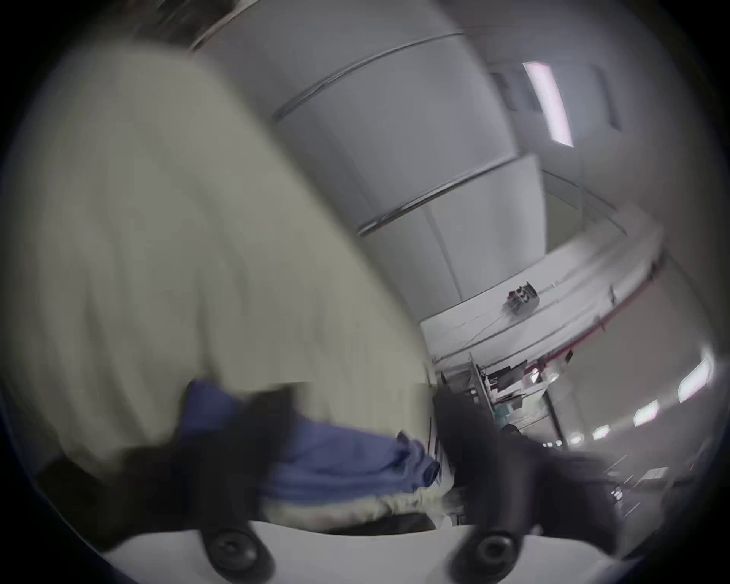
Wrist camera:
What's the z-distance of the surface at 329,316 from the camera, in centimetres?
38

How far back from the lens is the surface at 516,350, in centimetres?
238

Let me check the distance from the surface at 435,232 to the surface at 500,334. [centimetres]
178

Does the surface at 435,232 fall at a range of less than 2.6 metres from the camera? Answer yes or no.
yes

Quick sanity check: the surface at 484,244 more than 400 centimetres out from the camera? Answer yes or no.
no

